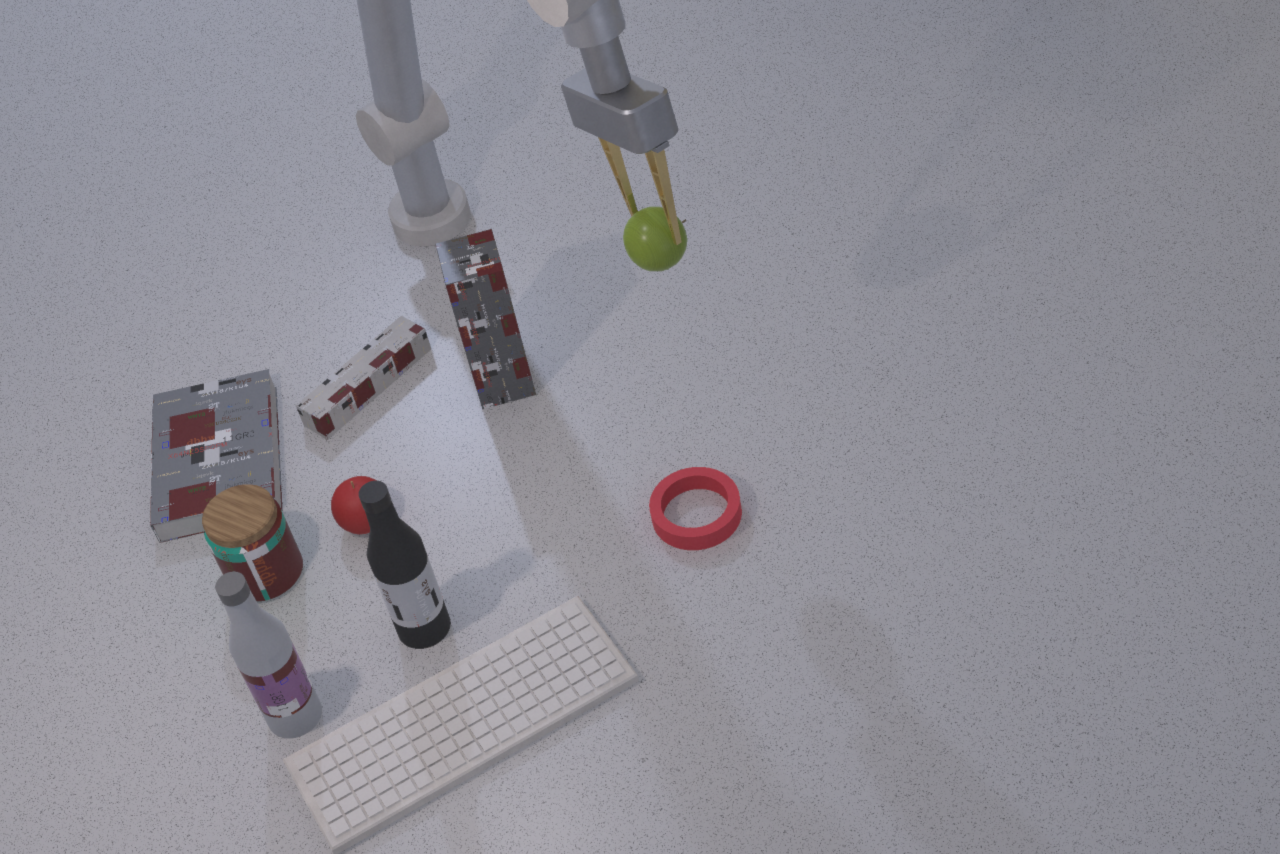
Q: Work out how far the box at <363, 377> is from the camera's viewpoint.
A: The image puts the box at <363, 377> at a depth of 2.27 m.
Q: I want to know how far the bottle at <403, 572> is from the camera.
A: The distance from the camera to the bottle at <403, 572> is 1.93 m.
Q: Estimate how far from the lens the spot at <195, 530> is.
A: The camera is separated from the spot at <195, 530> by 2.18 m.
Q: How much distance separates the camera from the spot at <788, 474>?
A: Seen from the camera, the spot at <788, 474> lies at a depth of 2.12 m.
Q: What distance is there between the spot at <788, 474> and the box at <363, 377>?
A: The straight-line distance between the spot at <788, 474> and the box at <363, 377> is 0.54 m.
